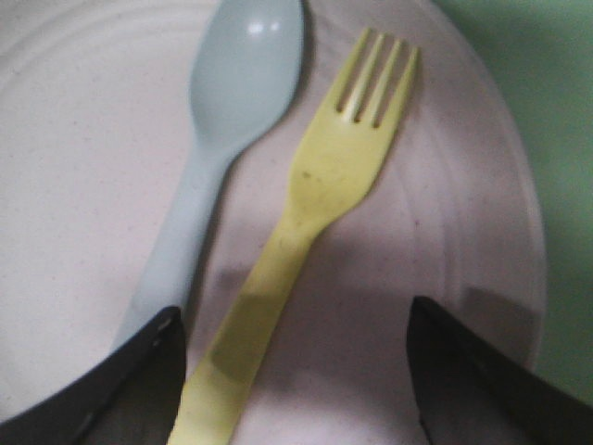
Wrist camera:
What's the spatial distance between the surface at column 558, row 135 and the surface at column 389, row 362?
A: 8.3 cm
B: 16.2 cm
A
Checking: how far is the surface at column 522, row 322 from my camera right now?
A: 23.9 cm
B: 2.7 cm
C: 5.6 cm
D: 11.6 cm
D
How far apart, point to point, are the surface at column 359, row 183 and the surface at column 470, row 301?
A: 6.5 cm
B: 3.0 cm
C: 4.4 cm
C
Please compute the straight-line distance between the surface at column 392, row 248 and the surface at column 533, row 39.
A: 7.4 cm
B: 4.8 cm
A
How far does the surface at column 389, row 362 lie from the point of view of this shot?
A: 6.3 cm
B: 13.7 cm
B
